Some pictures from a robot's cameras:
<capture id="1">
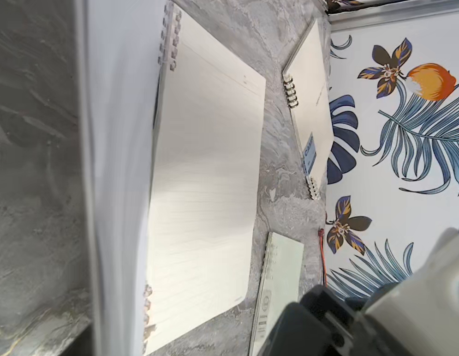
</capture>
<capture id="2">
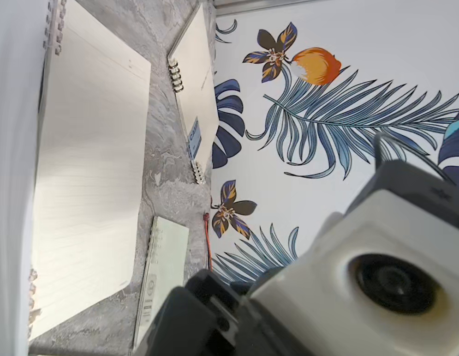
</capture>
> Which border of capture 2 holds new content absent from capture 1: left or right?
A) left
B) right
B
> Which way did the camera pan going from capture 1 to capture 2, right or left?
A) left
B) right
B
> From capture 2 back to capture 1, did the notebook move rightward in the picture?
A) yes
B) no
A
